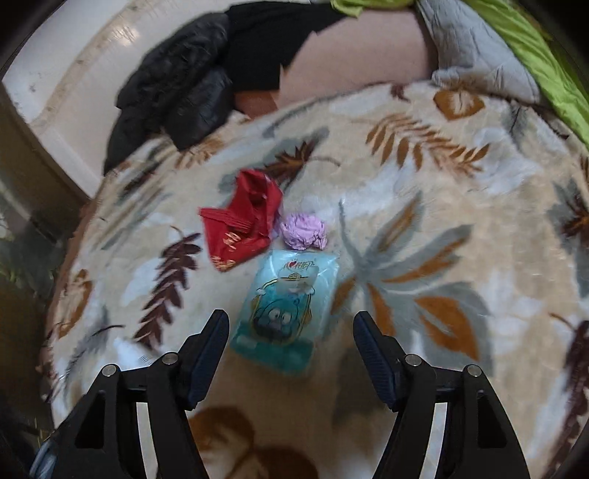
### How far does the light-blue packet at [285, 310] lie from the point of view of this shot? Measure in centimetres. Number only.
13.0

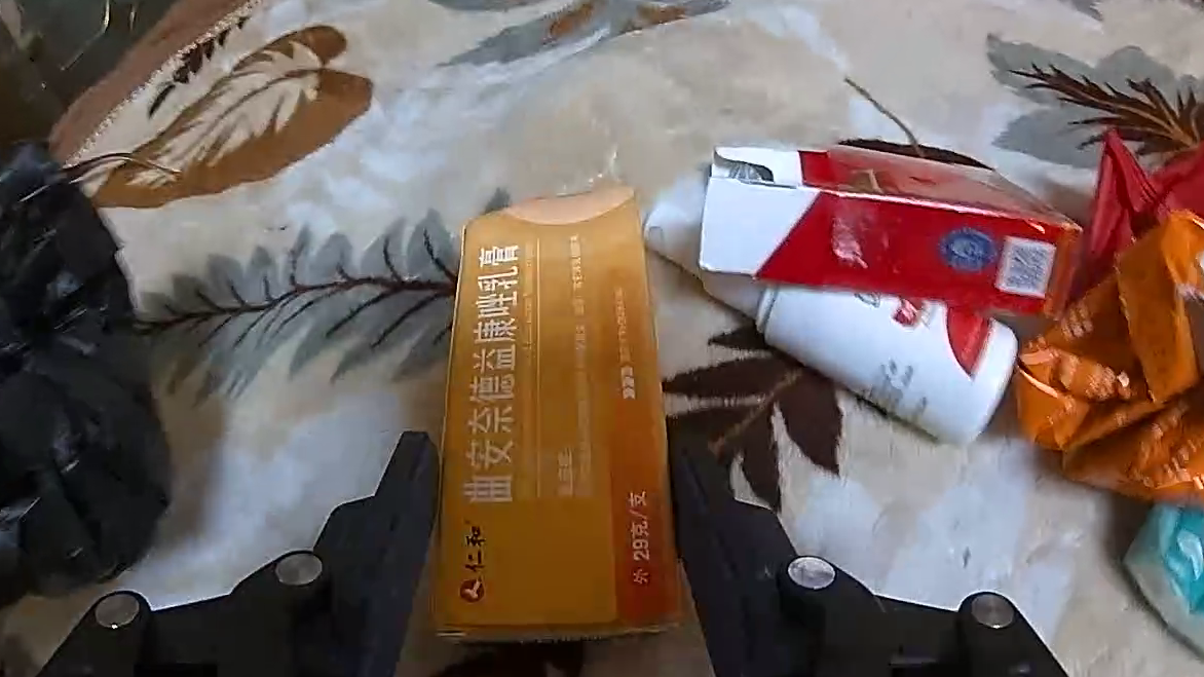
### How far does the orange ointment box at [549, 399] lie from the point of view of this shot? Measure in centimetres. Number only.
12.6

